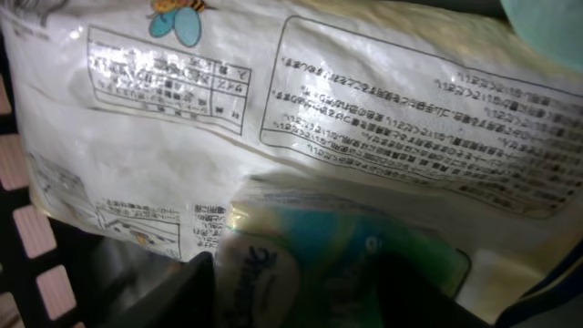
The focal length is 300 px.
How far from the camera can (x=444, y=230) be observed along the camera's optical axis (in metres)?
0.091

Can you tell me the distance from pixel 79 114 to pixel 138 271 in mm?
109

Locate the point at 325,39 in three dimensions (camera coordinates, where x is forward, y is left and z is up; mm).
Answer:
(76, -8, 32)

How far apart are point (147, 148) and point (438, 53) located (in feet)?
0.291

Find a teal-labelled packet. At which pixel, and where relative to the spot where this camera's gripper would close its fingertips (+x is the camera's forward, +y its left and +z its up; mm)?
[337,239], offset (-16, -13, 14)

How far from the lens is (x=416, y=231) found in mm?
86

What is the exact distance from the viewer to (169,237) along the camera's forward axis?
10.8cm

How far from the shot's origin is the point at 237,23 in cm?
7.7

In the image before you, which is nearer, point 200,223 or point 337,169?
point 337,169

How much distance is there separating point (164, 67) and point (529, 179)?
10.6 cm

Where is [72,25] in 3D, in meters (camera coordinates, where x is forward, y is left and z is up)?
(0.083, 0.063, 0.040)

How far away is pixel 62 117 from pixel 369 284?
10.8cm

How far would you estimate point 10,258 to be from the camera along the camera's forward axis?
13.3 cm

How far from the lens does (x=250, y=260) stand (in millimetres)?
79

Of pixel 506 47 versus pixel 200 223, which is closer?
pixel 506 47

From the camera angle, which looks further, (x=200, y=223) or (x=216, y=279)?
(x=200, y=223)

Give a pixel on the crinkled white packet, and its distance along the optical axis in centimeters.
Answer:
(365, 118), 7.7 centimeters

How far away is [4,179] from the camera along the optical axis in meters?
0.132

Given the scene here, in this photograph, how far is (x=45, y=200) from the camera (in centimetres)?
11.8
